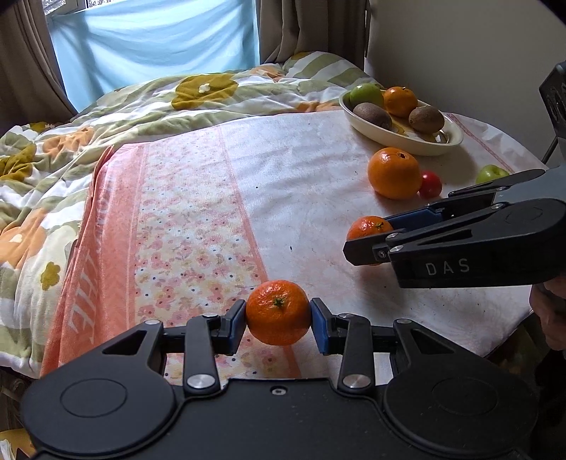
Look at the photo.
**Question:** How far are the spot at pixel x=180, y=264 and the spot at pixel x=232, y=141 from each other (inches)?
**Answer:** Roughly 7.7 in.

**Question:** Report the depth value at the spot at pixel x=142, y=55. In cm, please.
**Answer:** 101.8 cm or so.

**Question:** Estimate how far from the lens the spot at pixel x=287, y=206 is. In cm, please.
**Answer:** 24.5 cm, roughly.

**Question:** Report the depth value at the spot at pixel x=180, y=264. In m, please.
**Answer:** 0.206 m from the camera.

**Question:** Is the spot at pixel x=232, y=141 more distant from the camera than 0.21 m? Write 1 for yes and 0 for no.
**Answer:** 1

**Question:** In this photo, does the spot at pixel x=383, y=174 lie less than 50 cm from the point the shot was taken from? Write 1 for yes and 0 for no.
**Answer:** 1

